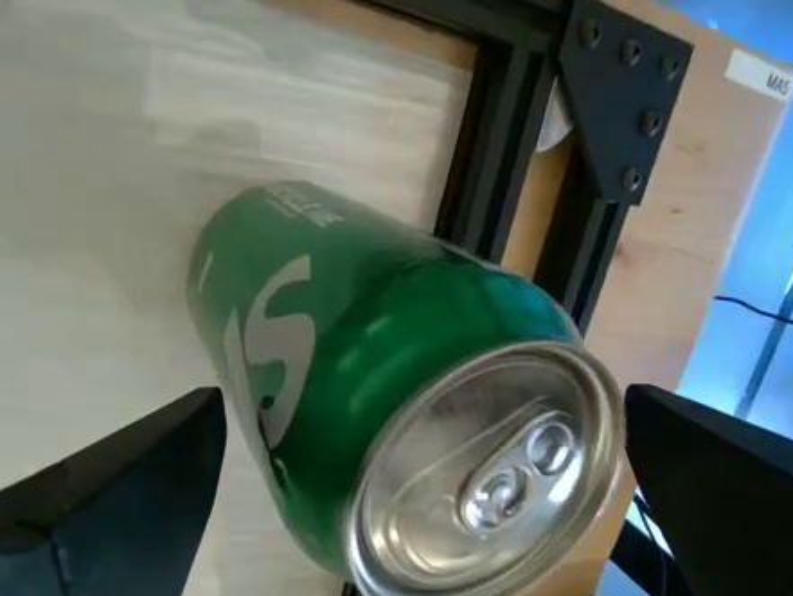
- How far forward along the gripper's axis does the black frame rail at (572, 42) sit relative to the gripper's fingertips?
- About 11.7 cm, forward only.
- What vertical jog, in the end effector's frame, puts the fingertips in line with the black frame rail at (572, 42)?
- Go 7.6 cm up.
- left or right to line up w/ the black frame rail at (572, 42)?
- Right, as far as I can tell.
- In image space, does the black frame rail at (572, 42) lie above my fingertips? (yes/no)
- Yes.
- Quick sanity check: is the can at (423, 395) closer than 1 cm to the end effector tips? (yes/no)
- no
